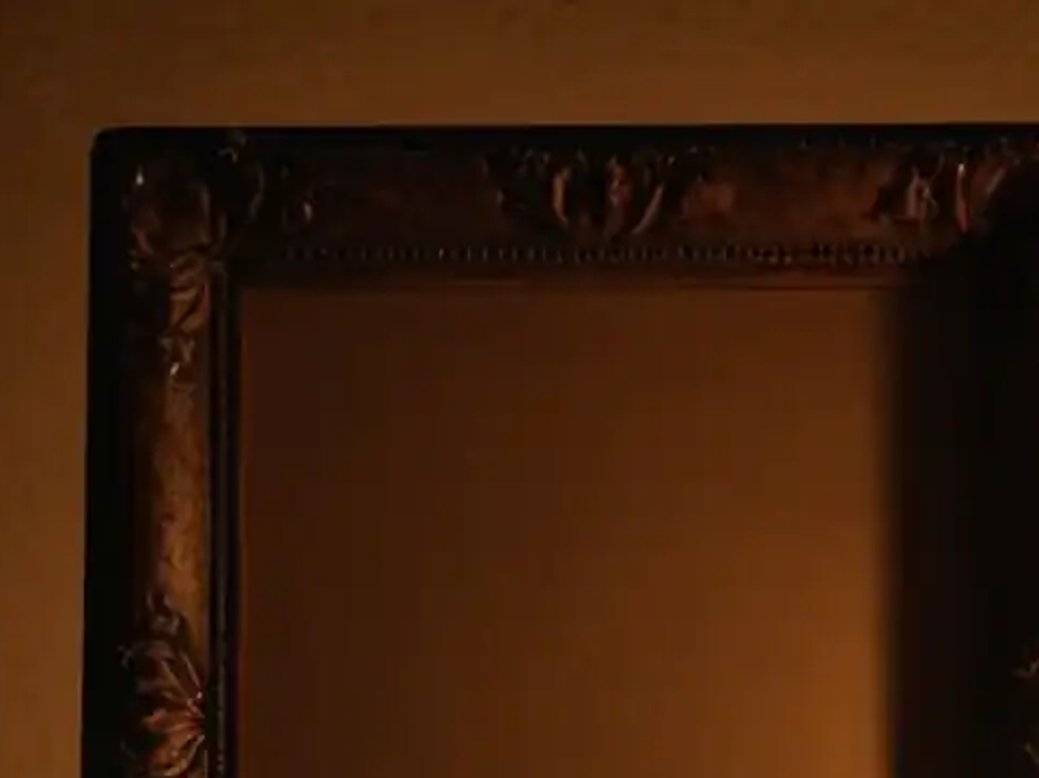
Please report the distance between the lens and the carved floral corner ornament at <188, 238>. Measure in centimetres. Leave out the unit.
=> 88.2
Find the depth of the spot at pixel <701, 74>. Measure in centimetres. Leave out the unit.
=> 105.3
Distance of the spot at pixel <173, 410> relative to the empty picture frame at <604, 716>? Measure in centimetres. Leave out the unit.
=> 11.8
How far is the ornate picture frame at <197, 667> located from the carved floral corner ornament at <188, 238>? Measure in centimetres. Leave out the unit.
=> 9.9
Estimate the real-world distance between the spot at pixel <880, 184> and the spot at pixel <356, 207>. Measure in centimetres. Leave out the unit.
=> 11.9
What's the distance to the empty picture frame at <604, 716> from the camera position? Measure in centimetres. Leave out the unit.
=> 87.9
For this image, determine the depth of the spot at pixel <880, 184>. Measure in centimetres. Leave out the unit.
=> 88.9
